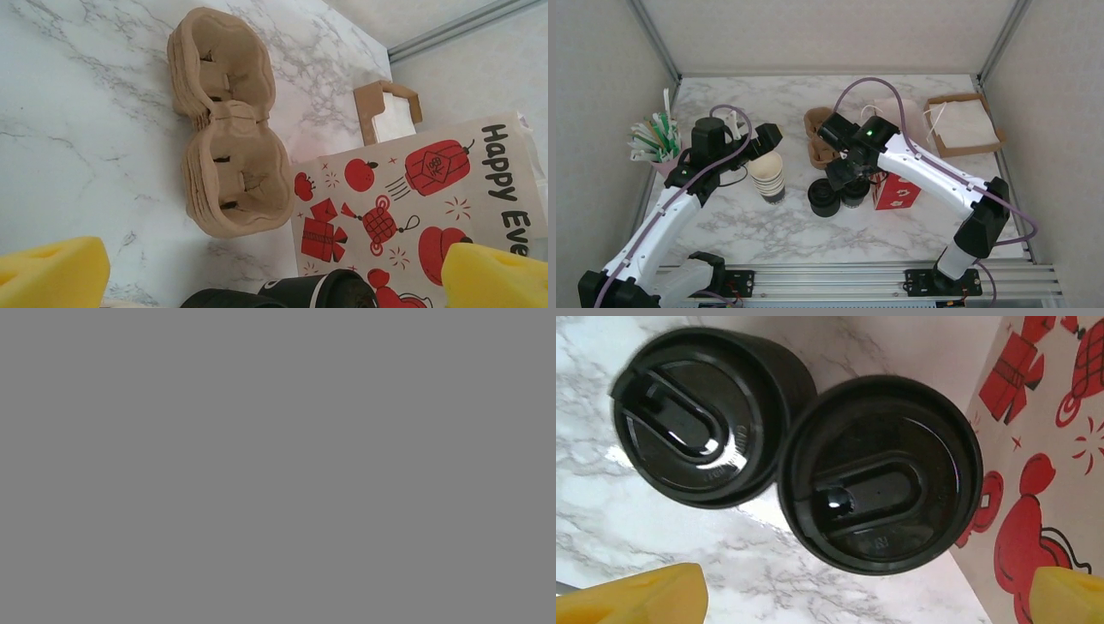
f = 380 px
As the gripper's camera sees it, which way, up or down, to aim at the paper bag seen at (1100, 395)?
up
Question for the scene: gripper goes 100 mm ahead in its facing direction — is the paper bag seen at (1100, 395) still beyond it? Reply YES or NO.
NO
How much do the fingers need to go left or right to get in line with the paper bag seen at (1100, 395) (millimetres)? Just the number. Count right as positive.
87
